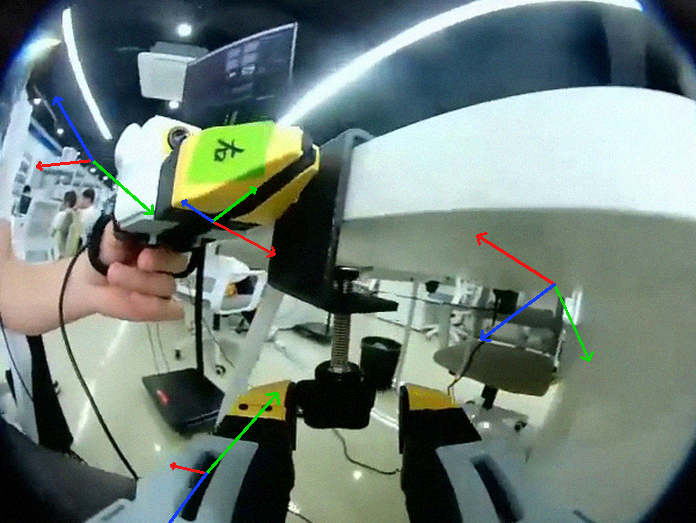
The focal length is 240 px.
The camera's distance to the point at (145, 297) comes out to 12.5 centimetres.
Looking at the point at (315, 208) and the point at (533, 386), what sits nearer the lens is the point at (315, 208).
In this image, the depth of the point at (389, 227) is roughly 6.7 centimetres.
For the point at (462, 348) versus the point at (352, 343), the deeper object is the point at (352, 343).
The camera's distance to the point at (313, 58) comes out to 205.1 centimetres.
